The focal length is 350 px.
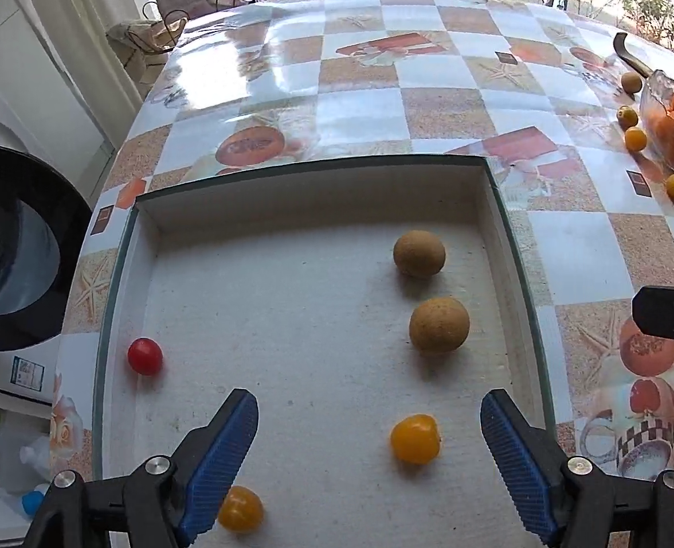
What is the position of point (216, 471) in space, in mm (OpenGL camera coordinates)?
(-32, -49, -76)

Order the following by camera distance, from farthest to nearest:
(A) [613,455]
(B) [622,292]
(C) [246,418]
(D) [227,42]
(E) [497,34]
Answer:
(D) [227,42], (E) [497,34], (B) [622,292], (A) [613,455], (C) [246,418]

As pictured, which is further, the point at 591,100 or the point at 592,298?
the point at 591,100

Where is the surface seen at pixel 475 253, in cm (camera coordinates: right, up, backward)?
(7.6, 1.2, -18.5)

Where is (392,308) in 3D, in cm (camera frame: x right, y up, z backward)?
(2.8, -1.7, -17.5)

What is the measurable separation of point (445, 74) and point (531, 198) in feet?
0.47

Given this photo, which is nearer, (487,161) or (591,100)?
(487,161)

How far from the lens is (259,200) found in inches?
7.95

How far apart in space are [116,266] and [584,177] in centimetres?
30.9

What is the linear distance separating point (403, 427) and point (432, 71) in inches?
11.07

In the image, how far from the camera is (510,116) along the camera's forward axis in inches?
9.23

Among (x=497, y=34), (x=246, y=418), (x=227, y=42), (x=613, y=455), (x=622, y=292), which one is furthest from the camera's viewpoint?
(x=227, y=42)

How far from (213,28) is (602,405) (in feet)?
1.78

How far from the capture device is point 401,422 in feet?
0.45

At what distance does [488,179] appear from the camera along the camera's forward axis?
0.17 meters

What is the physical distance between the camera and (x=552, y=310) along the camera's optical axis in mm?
167

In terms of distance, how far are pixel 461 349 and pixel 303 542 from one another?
12.1 cm

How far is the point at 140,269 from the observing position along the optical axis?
0.19 metres

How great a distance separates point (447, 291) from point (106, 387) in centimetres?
18.6

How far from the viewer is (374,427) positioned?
0.15 m

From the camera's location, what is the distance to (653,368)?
14.1 cm

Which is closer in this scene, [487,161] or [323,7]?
[487,161]

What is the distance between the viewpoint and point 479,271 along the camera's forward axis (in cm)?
18.0
